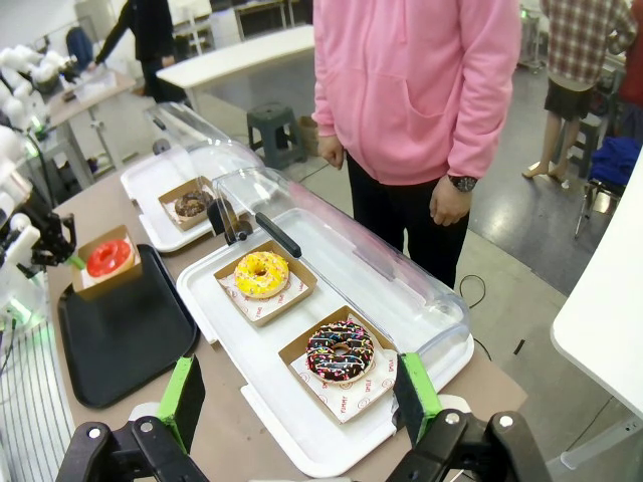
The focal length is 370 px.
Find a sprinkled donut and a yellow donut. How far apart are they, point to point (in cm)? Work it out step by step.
Sprinkled donut: at (334, 367), depth ~ 48.4 cm
Yellow donut: at (262, 271), depth ~ 63.3 cm
Difference across the image ~ 17.0 cm
Depth difference = 63.3 - 48.4 = 14.9 cm
Straight-line distance = sqrt(difference across the image**2 + depth difference**2) = sqrt(17.0**2 + 14.9**2) = 22.6 cm
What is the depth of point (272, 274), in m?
0.61
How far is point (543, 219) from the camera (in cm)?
174.4
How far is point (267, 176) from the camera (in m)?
0.62
